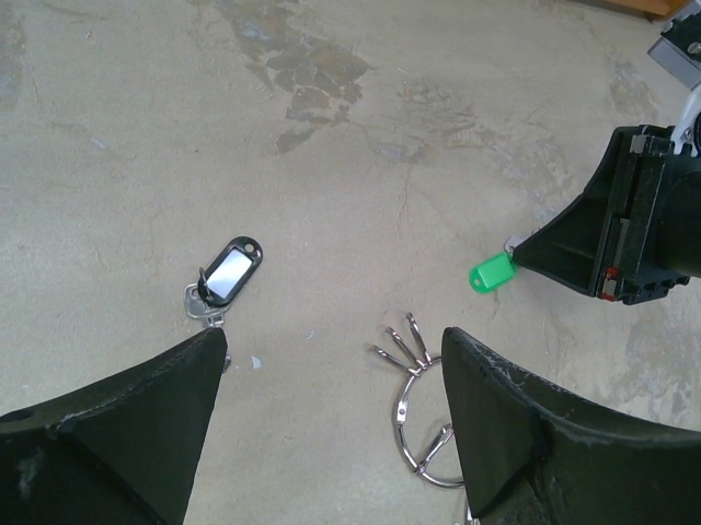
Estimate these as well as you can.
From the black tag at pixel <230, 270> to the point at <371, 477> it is 0.150 m.
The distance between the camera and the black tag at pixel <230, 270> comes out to 0.253 m.
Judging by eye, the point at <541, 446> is 0.074 m from the camera.
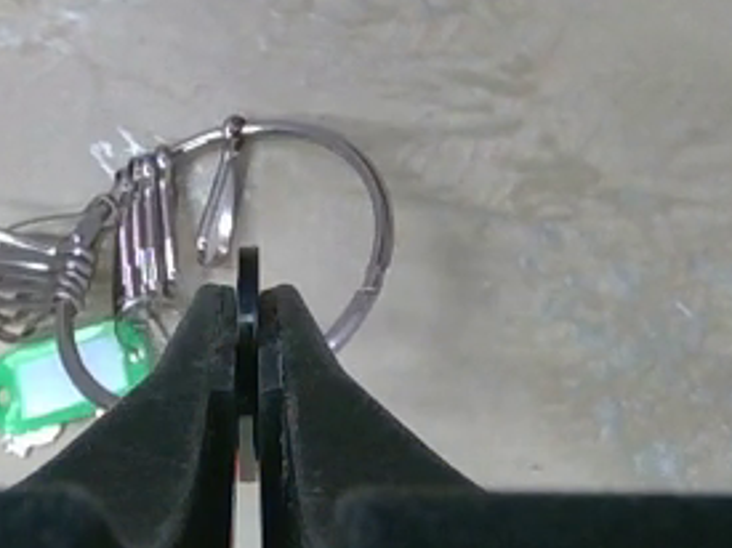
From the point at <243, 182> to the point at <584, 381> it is 0.095 m.
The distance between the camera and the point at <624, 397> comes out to 0.246 m.
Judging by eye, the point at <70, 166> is 0.272 m from the camera.
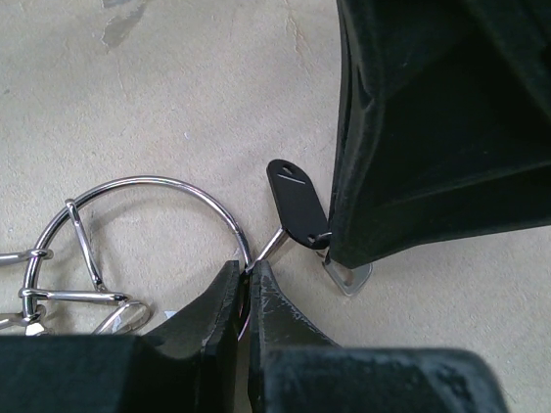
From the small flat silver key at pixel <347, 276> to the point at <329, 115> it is 0.078 m.
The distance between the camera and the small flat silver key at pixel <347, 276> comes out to 0.155 m.
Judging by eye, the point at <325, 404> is 0.030 m from the camera.
